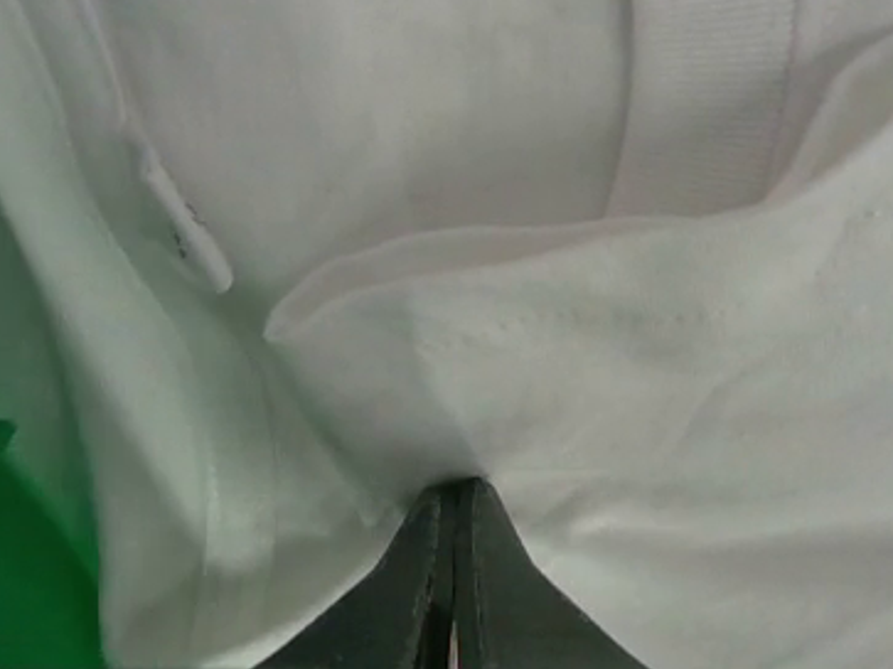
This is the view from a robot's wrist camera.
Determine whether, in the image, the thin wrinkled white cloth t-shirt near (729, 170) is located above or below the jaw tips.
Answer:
above
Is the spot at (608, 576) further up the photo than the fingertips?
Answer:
no
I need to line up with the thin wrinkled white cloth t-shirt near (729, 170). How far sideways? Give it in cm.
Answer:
3.7 cm to the right
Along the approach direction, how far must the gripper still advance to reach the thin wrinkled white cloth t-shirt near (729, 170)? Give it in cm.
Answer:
2.3 cm
